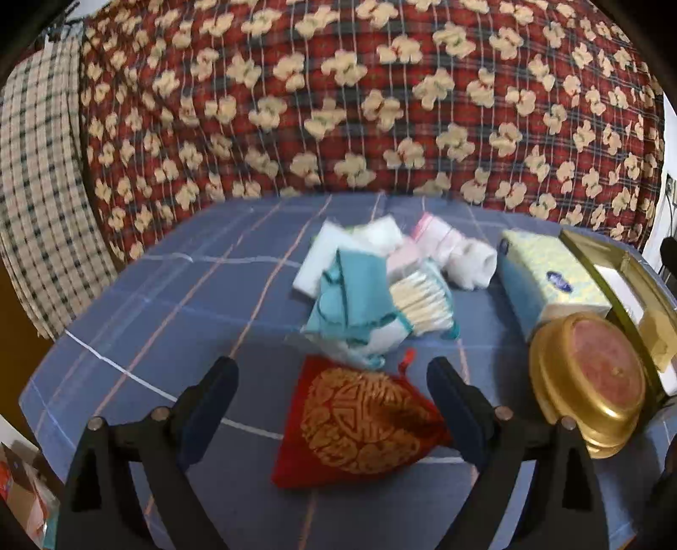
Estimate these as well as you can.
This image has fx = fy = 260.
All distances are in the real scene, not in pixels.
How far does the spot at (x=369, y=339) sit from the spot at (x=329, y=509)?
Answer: It's about 9.9 cm.
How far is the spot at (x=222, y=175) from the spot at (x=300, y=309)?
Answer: ~46.1 cm
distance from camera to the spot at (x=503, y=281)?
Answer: Roughly 23.5 cm.
